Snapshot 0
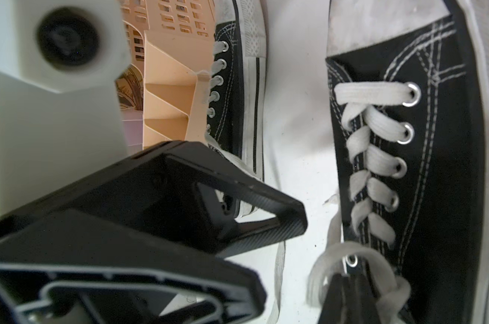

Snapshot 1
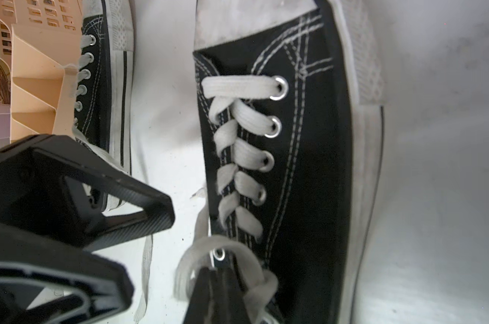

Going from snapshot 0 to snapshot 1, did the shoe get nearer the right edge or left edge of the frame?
left edge
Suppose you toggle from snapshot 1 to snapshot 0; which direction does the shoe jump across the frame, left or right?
right
